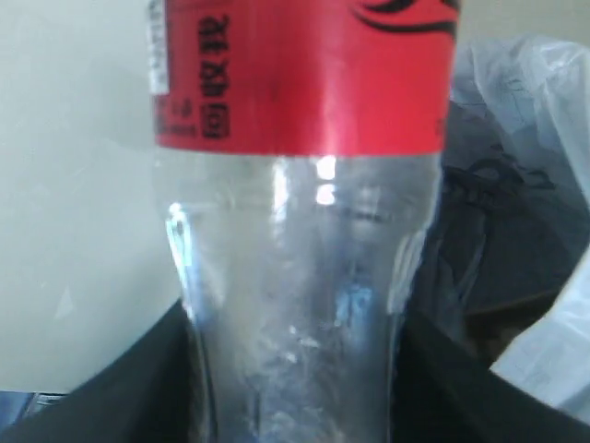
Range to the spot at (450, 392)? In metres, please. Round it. 0.07 metres
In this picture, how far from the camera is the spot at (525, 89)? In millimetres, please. 219 millimetres
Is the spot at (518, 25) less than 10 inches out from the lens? No
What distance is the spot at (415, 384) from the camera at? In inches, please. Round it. 3 inches
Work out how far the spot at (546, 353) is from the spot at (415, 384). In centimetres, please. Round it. 12 centimetres
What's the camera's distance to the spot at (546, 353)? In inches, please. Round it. 7 inches
